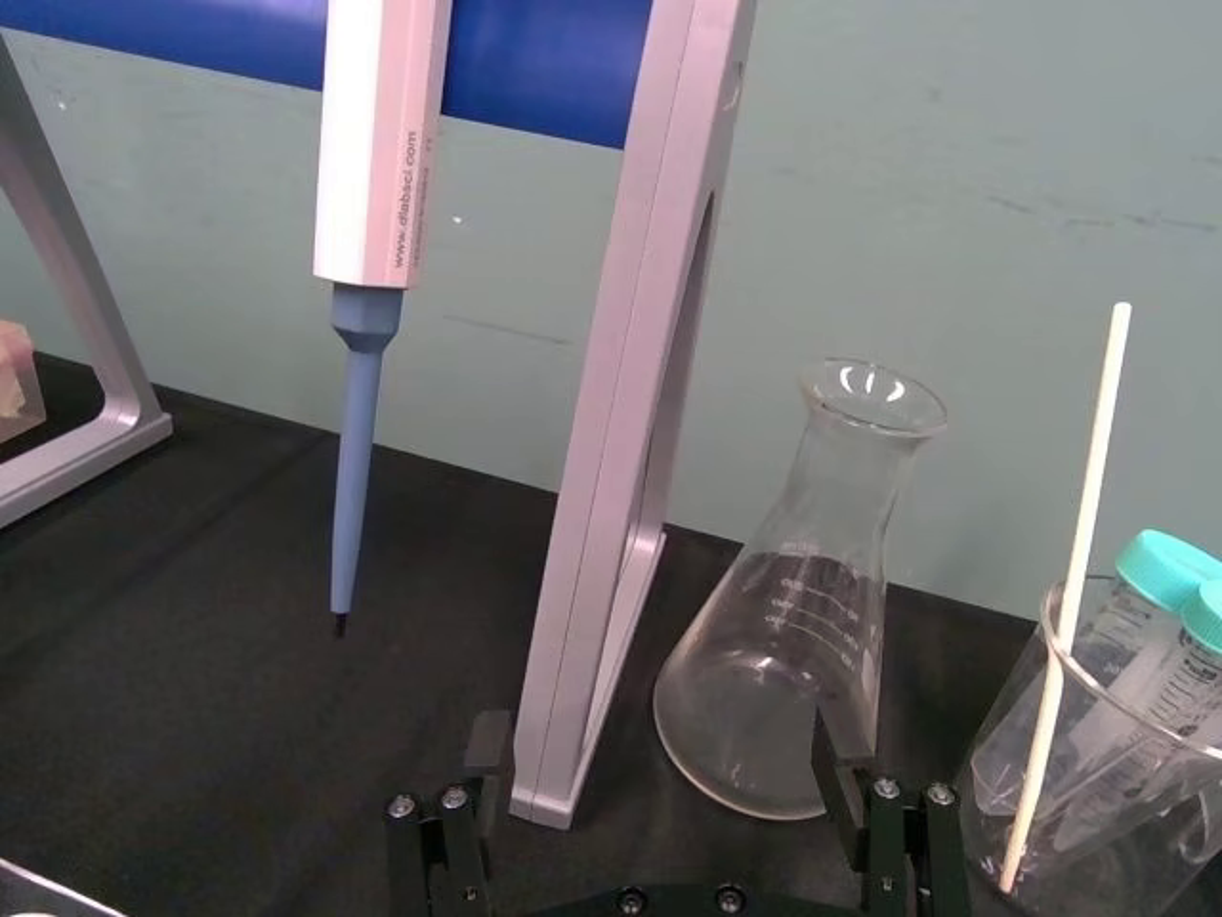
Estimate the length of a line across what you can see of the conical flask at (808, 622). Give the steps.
Real size ≈ 15.3 cm
Edge pixels: (723, 801), (921, 386)
Apparent size = √((921 - 723)² + (801 - 386)²) = 460 px
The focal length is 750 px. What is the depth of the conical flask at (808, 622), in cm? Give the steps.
Distance from the camera = focal length · real size / apparent size = 750 · 15.3 / 460 = 24.9 cm
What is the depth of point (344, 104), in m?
0.17
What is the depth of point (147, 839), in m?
0.23
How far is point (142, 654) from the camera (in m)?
0.29
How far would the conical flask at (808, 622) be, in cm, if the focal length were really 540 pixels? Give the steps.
Distance from the camera = focal length · real size / apparent size = 540 · 15.3 / 460 = 18.0 cm
